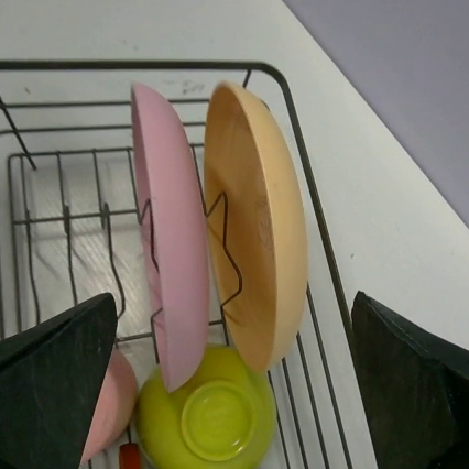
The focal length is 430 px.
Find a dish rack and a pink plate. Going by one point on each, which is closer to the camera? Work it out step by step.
Dish rack: at (34, 211), depth: about 38.1 cm
Pink plate: at (174, 226), depth: about 20.1 cm
Comparison: 20.1 < 38.1
Closer to the camera: pink plate
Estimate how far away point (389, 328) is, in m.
0.109
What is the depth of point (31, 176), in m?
0.388
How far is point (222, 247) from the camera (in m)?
0.352
